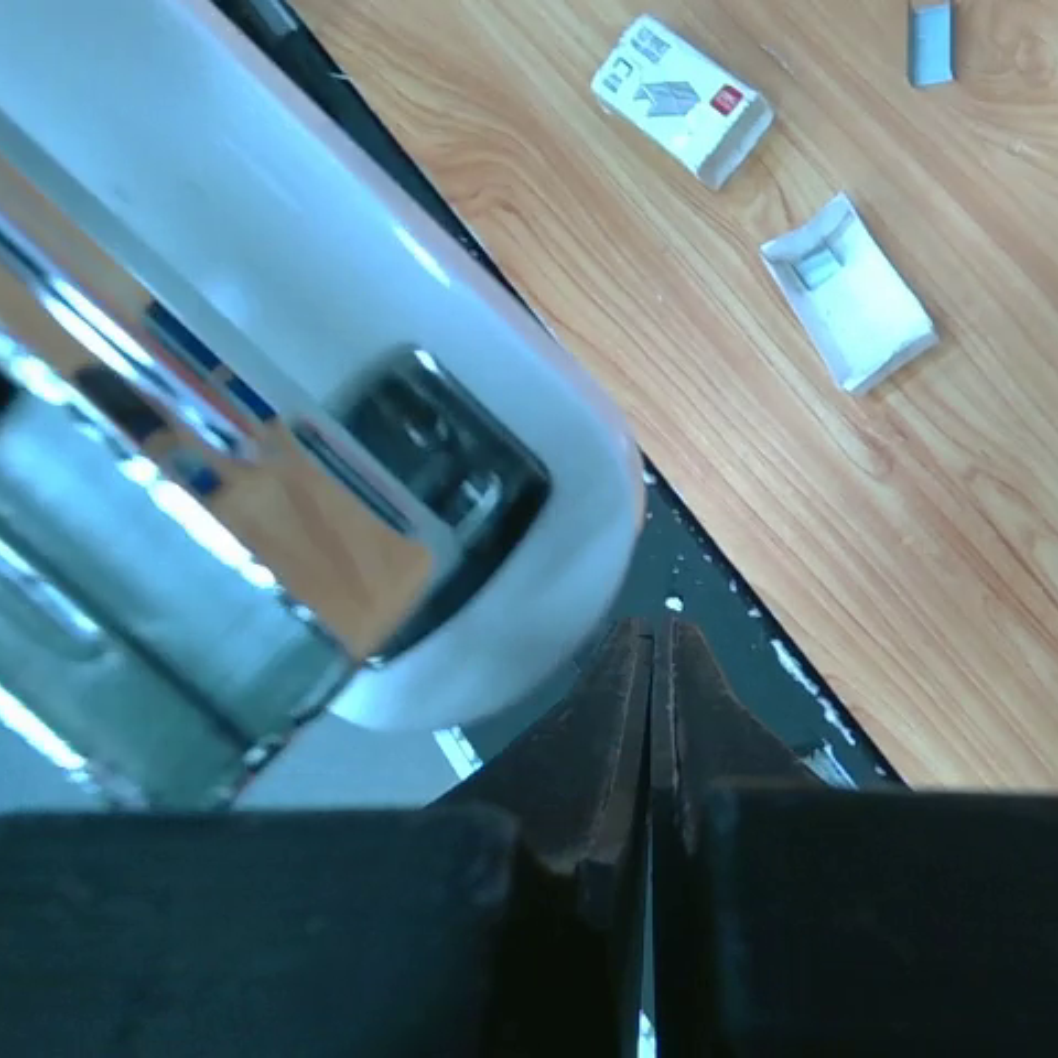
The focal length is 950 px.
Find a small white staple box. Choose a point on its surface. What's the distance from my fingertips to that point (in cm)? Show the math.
Where the fingertips would meet: at (614, 638), depth: about 14.9 cm
Small white staple box: at (664, 87), depth: about 30.1 cm
Forward = object depth - fingertip depth = 30.1 - 14.9 = 15.2 cm
Right of the fingertips: about 1.0 cm
Down from the fingertips: about -15.7 cm
Distance = sqrt(forward^2 + right^2 + down^2) = sqrt(15.2^2 + 1.0^2 + (-15.7)^2) = 21.9 cm
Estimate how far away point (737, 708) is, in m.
0.102
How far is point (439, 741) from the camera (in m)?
0.352
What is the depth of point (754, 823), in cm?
3.3
